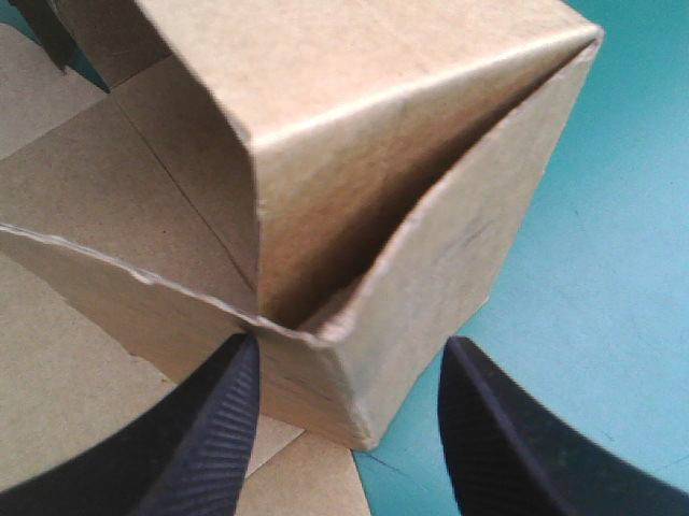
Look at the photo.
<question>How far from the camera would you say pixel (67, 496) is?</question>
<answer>61 mm.</answer>
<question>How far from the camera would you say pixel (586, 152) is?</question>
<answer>319 mm.</answer>
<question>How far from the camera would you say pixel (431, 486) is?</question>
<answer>247 mm.</answer>
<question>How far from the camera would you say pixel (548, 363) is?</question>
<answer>269 mm.</answer>
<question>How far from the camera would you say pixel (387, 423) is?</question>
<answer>241 mm.</answer>
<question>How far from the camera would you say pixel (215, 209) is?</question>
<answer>319 mm.</answer>
